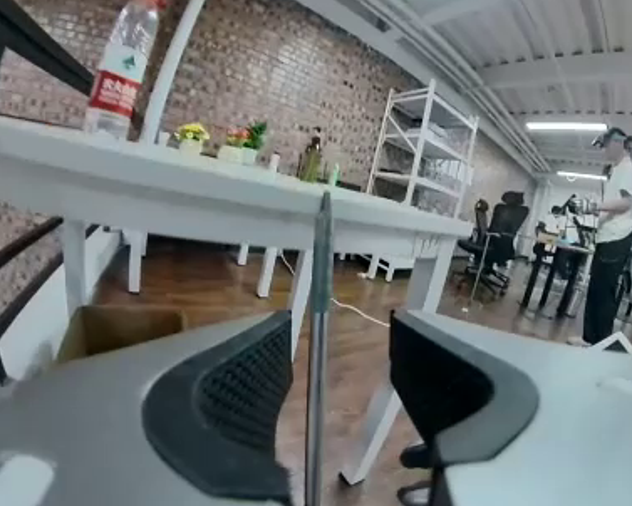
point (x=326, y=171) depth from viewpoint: 2.37 m
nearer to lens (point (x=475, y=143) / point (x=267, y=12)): point (x=267, y=12)
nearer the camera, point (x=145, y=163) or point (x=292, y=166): point (x=145, y=163)
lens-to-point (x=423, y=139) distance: 1.99 m
